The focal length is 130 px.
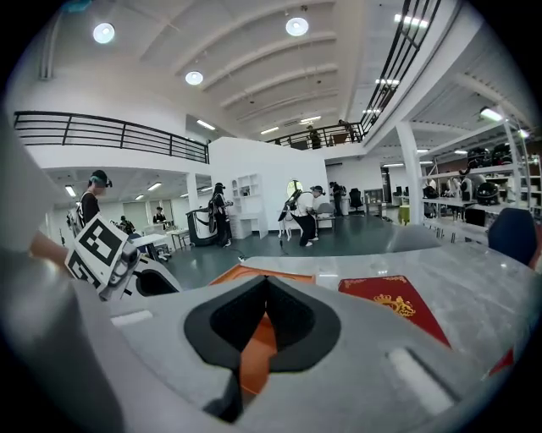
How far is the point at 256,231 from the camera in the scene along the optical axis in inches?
158.65

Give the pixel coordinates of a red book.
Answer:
(390, 309)

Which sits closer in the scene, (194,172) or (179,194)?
(194,172)

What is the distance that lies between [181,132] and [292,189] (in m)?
4.29

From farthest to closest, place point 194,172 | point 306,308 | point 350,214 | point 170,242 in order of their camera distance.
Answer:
point 350,214 → point 194,172 → point 170,242 → point 306,308

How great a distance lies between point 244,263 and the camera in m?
0.58

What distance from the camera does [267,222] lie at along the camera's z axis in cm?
381.4

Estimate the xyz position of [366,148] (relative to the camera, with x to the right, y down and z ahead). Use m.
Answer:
(3.404, -2.324, 3.576)

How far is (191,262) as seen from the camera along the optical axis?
230.1 cm

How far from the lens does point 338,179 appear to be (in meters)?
4.65

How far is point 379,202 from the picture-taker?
4.15m

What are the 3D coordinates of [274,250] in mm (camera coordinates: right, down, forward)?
(110, 740, 2537)

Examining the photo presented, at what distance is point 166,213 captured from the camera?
17.457 feet

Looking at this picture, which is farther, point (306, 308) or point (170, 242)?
point (170, 242)

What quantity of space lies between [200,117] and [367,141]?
20.250 feet

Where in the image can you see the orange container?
[255, 348]

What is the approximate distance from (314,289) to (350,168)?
18.664ft

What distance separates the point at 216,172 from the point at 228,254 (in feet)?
9.67

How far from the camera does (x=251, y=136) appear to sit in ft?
19.64
